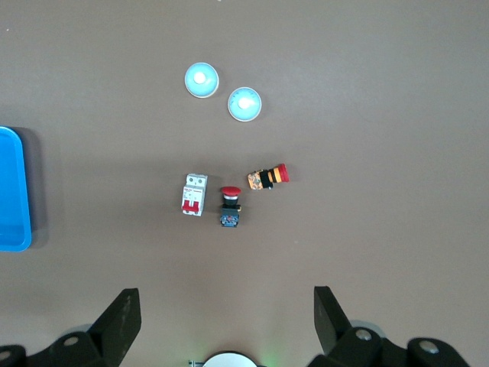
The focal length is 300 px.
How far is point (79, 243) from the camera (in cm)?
64.5
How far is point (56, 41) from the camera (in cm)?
56.0
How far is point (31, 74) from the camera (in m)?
0.573
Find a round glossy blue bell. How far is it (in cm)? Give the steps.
Position in the image: (201, 76)
Endpoints: (202, 63), (202, 97)
Size in the image = 97 - 63 = 34 px
True size: about 6.0 cm
Distance from the camera = focal length * true size / size in the image = 300 * 6.0 / 34 = 52.9 cm
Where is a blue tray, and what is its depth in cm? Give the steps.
Position in the image: (16, 236)
Endpoints: (15, 133), (15, 251)
Size in the image = 251 - 133 = 118 px
True size: about 24.8 cm
Distance from the camera = focal length * true size / size in the image = 300 * 24.8 / 118 = 63.1 cm
